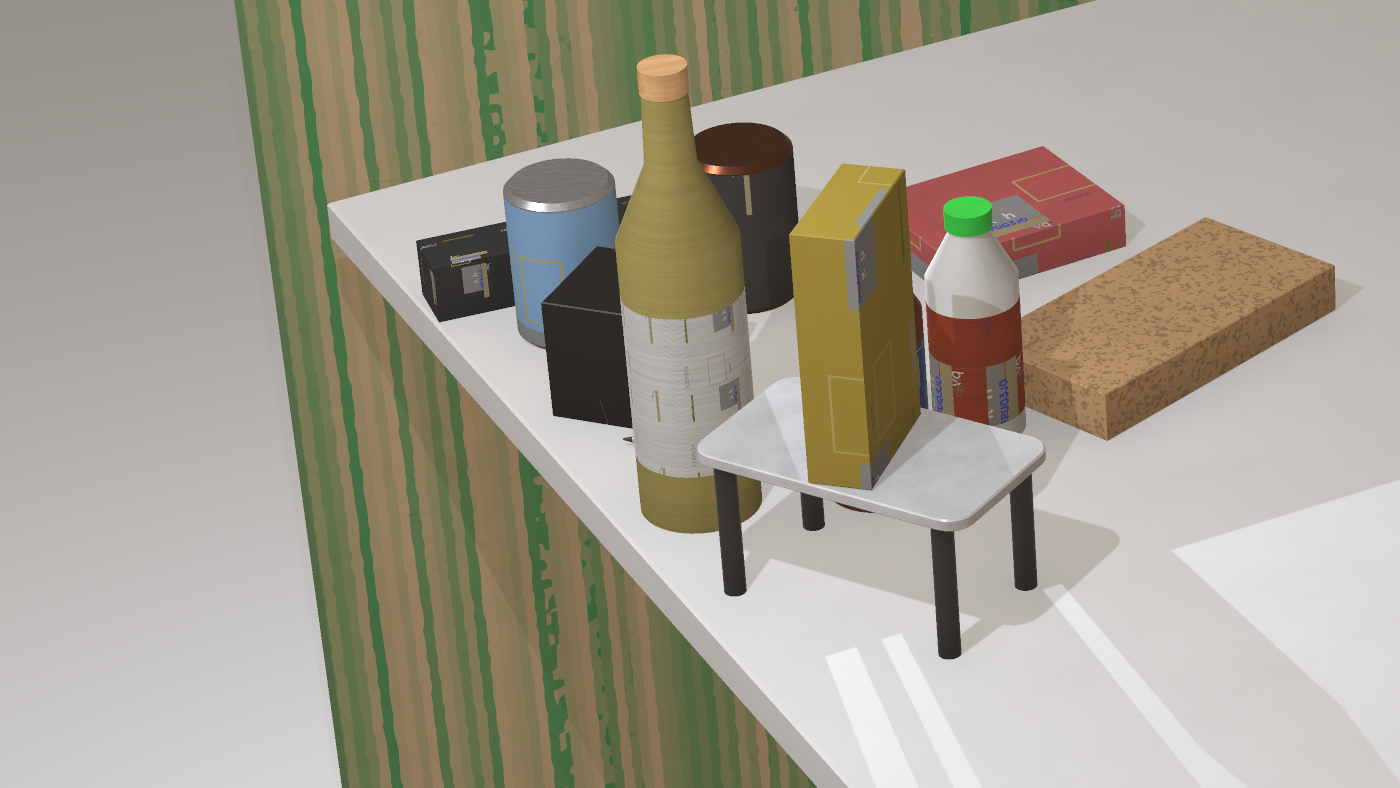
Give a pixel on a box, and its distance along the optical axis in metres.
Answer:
(1167, 325), 3.081 metres

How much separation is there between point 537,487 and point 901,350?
0.93 meters

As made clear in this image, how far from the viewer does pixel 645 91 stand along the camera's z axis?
2.85 m

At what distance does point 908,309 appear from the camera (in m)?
2.83

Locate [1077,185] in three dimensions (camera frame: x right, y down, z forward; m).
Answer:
(0.256, -0.141, 3.267)

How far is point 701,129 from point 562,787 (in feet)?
2.12

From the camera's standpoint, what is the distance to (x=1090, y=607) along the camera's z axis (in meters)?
2.85

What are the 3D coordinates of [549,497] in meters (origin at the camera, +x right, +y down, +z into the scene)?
(-0.116, 0.080, 3.725)

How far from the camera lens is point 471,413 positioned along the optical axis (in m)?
3.66

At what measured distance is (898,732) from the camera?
2.75 m

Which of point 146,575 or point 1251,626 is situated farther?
point 146,575

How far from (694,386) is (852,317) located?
196 millimetres

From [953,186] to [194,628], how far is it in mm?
1560

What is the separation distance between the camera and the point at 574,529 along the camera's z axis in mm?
3748

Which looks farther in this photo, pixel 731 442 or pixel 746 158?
pixel 746 158

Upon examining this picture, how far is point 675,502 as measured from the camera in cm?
295.8

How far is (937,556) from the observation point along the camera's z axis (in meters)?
2.78
